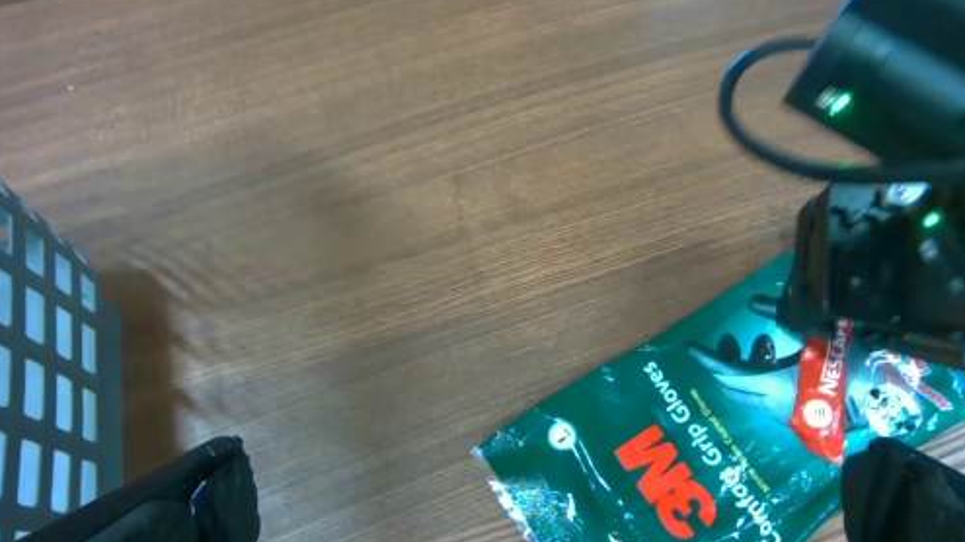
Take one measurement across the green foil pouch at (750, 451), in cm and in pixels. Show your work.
True span ≈ 12.8 cm
Edge pixels: (670, 330), (808, 538)
Span in pixels = √((808 − 670)² + (538 − 330)²) = 250 px
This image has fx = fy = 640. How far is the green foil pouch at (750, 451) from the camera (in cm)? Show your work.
Distance from the camera = focal length × true span ÷ span in pixels = 640 × 12.8 ÷ 250 = 32.8 cm
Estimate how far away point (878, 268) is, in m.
0.27
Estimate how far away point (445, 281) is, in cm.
40.0
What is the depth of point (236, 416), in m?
0.36
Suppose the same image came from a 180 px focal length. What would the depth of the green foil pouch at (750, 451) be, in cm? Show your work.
Distance from the camera = focal length × true span ÷ span in pixels = 180 × 12.8 ÷ 250 = 9.2 cm
